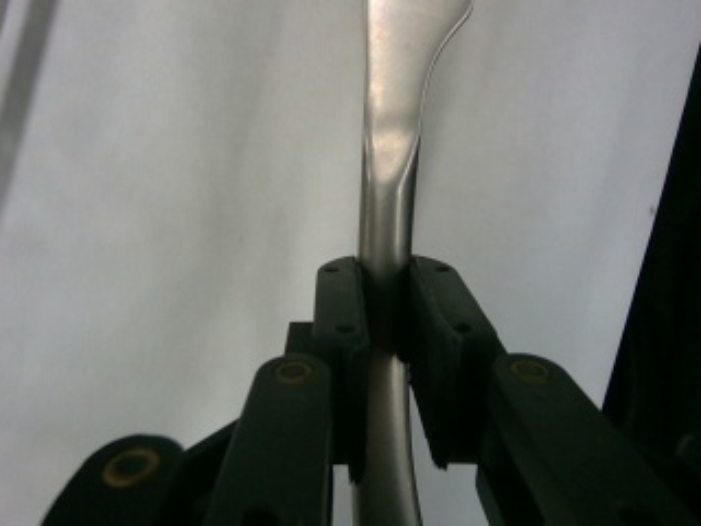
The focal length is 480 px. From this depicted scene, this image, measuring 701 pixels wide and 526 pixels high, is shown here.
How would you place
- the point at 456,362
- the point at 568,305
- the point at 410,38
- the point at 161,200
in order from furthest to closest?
the point at 568,305 > the point at 161,200 > the point at 410,38 > the point at 456,362

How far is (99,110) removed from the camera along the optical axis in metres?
0.147

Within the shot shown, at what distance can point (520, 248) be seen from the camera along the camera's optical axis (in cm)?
17.0

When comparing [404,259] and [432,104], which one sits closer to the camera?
[404,259]

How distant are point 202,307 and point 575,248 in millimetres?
133

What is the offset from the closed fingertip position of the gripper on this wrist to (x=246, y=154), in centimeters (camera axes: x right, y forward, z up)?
(-4.2, 4.1, 4.3)

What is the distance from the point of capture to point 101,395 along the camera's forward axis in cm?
15.0

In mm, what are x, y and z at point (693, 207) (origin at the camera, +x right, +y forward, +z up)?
(169, 235, 28)

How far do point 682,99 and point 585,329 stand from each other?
0.093m

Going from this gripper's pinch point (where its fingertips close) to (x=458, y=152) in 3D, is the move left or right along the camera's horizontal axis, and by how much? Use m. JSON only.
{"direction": "right", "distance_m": 0.029}

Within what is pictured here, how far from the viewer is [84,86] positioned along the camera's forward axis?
146 mm

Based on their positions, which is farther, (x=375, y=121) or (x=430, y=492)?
(x=430, y=492)

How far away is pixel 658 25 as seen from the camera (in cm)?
17.4

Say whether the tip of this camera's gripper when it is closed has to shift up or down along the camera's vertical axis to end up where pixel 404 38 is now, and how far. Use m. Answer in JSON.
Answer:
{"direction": "up", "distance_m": 0.048}

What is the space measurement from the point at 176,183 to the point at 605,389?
0.170m

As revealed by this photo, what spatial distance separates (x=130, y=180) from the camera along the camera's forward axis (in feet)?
0.489

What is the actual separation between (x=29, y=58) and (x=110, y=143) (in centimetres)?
3.4

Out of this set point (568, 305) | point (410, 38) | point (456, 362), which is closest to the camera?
point (456, 362)

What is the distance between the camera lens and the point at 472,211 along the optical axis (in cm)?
16.7

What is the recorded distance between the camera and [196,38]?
0.150m

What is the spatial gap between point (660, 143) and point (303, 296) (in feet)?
0.469

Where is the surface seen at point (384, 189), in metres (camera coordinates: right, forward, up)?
(0.006, 0.092, 0.014)

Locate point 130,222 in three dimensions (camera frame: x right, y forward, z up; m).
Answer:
(-0.070, 0.150, 0.013)

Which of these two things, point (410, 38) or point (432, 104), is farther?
point (432, 104)

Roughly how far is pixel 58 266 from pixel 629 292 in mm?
198

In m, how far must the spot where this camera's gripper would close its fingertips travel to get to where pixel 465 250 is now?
0.063

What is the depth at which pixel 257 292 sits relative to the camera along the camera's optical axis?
0.157m
